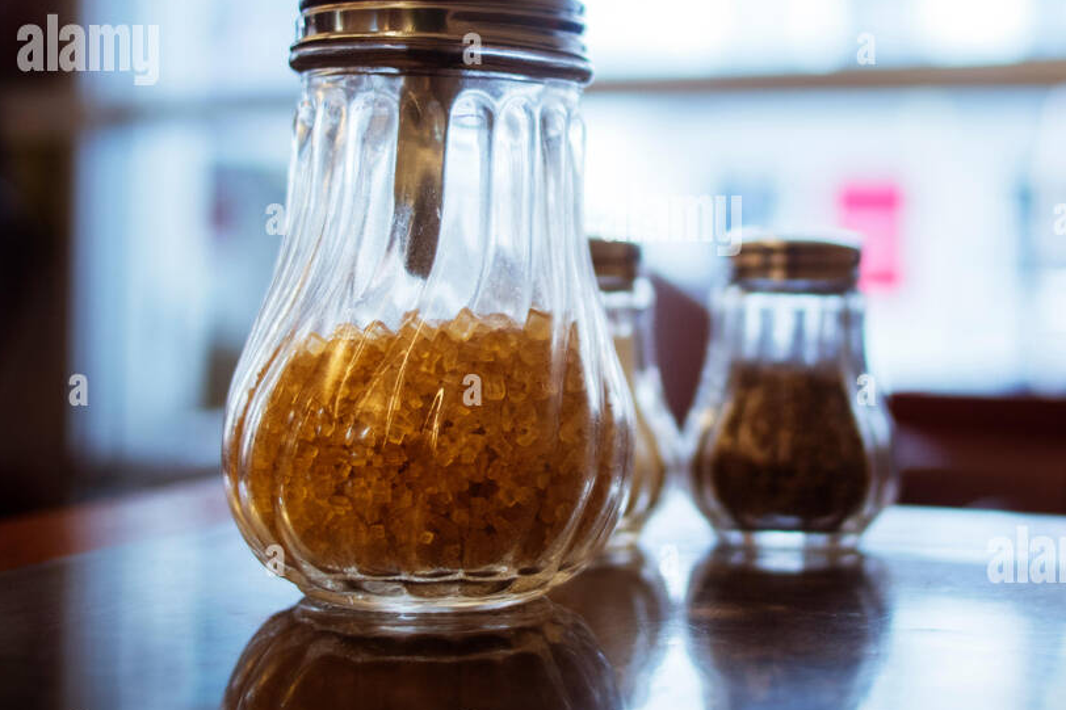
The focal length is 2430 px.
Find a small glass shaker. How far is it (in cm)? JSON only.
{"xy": [790, 400], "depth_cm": 58.0}
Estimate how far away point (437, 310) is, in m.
0.487
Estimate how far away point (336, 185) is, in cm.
50.6
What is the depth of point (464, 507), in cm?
46.2
